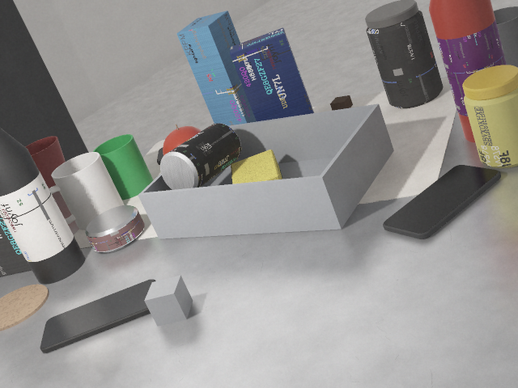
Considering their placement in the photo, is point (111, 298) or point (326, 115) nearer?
point (111, 298)

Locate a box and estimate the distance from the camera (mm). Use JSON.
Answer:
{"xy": [216, 67], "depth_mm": 1313}

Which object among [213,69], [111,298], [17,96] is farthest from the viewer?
[17,96]

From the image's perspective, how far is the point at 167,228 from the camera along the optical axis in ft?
3.83

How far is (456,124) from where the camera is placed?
117.1 cm

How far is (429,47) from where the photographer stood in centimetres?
125.1

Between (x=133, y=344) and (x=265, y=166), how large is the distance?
34.4 centimetres

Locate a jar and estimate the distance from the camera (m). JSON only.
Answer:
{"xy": [494, 114], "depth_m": 0.970}

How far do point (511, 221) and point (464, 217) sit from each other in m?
0.06

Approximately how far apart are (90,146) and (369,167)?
3.07 metres

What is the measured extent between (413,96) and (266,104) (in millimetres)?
226

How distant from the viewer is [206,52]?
1.31m

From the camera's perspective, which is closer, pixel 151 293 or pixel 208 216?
pixel 151 293

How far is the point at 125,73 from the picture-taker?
4682 millimetres

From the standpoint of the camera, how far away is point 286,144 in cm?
124.0

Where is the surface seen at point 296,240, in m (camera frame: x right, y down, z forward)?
(0.048, 0.059, 1.038)

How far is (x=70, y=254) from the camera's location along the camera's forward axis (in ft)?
3.90

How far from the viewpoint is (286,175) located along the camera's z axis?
1218mm

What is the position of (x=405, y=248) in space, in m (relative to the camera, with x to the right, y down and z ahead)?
(0.166, 0.062, 0.929)
